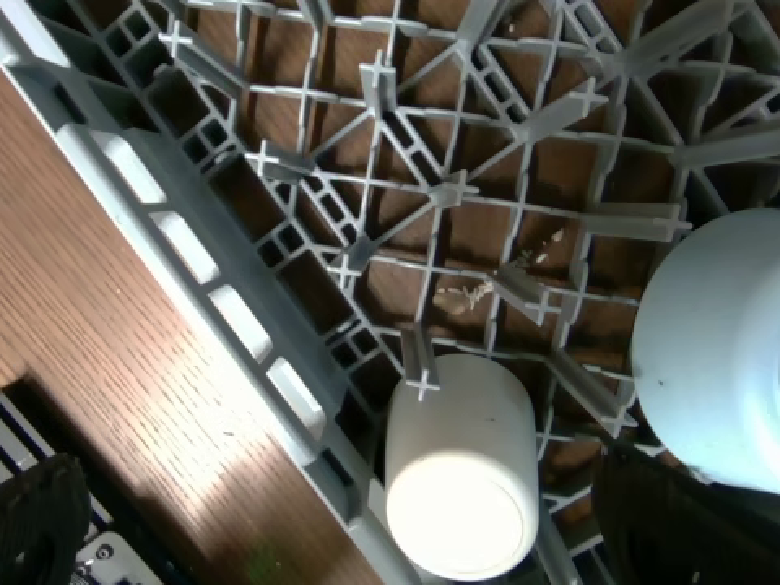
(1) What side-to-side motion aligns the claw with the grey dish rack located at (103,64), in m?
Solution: 0.119m left.
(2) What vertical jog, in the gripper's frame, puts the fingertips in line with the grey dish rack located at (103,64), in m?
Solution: 0.060m up.
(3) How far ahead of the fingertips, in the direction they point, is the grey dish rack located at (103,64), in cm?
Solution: Approx. 22.6cm.
